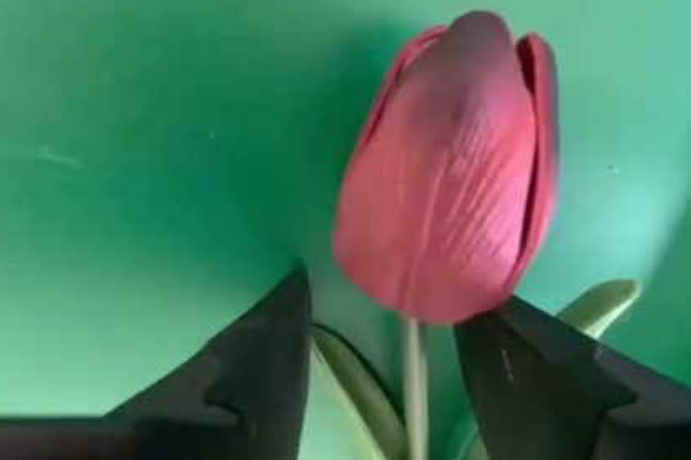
Which is closest to the gripper fingers — the dull pink-red tulip at pixel (449, 161) or the stem at pixel (414, 394)?
the stem
